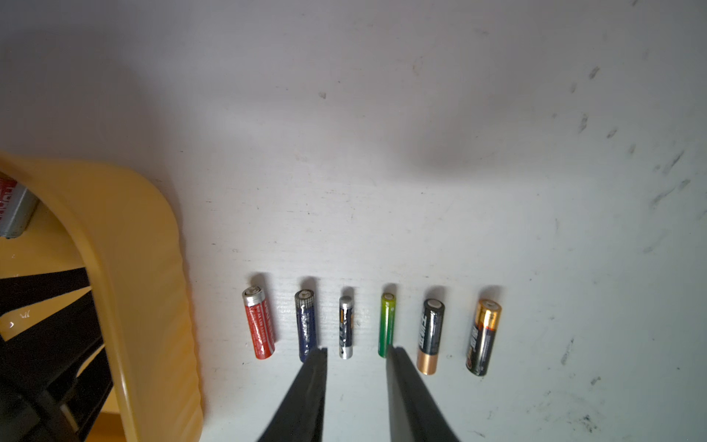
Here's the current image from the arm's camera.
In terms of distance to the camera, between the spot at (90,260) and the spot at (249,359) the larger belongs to the spot at (249,359).
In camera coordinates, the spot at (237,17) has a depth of five inches.
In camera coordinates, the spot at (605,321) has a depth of seven inches.
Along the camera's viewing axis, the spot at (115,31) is five inches out.
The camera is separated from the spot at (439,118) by six inches.
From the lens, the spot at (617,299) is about seven inches away.
